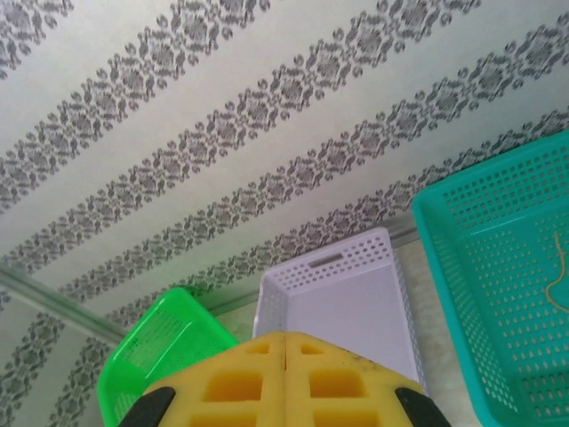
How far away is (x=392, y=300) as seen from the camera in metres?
0.57

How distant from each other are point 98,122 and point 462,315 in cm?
57.5

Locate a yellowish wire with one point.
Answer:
[559,280]

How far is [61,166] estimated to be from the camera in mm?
589

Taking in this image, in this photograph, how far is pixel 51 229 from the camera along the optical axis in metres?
0.69

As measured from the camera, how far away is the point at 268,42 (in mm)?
451

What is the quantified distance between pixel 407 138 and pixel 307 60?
19.7 centimetres

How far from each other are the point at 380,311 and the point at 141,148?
471 millimetres

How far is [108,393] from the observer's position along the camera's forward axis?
0.70 m

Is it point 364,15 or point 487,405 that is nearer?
point 487,405

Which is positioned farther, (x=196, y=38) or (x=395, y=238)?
(x=395, y=238)

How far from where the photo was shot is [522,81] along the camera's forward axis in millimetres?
477

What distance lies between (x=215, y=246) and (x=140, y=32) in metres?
0.40

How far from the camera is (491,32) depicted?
1.431 feet

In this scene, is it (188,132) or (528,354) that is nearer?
(528,354)

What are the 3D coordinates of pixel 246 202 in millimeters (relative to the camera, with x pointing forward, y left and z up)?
(635, 69, 27)

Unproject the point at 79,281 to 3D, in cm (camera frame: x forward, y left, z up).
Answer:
(80.5, 47.6, -14.9)

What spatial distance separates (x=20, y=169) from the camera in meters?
0.59
